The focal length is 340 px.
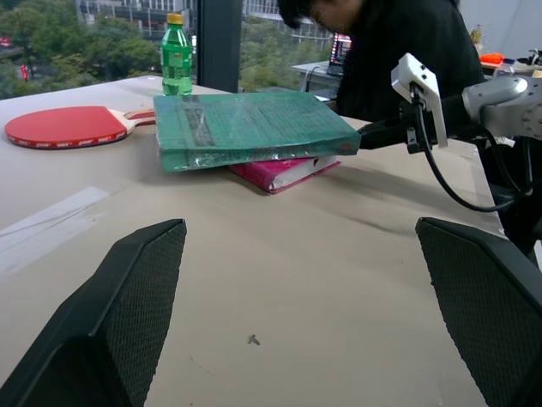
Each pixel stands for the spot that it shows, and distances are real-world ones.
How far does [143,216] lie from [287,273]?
144 millimetres

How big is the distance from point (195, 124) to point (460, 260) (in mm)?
366

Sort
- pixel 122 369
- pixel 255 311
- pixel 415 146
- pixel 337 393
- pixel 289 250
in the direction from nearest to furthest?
1. pixel 122 369
2. pixel 337 393
3. pixel 255 311
4. pixel 289 250
5. pixel 415 146

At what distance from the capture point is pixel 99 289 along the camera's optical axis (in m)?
0.06

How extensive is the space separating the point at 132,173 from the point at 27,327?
0.705 feet

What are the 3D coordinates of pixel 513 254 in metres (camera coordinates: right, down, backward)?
(0.051, 0.011, -0.070)

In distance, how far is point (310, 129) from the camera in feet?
1.35

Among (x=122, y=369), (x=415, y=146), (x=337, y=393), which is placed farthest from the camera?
(x=415, y=146)

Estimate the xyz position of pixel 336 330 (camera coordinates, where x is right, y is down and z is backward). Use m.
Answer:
(0.042, 0.082, -0.219)

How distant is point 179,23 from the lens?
608mm

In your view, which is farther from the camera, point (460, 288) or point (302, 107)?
point (302, 107)

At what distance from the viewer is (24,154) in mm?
390

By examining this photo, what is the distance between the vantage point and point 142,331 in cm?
6.9

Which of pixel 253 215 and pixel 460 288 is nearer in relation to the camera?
pixel 460 288

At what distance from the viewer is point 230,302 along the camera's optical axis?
0.752 ft

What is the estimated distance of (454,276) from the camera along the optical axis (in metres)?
0.08

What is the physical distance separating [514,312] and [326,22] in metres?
0.83

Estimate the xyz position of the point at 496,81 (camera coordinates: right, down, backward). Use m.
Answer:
(0.234, -0.127, -0.347)

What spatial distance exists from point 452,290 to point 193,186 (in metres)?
0.32

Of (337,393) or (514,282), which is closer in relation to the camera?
(514,282)

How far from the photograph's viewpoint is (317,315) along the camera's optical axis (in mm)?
228

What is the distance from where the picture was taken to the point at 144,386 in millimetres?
70

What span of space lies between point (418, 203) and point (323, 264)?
183mm
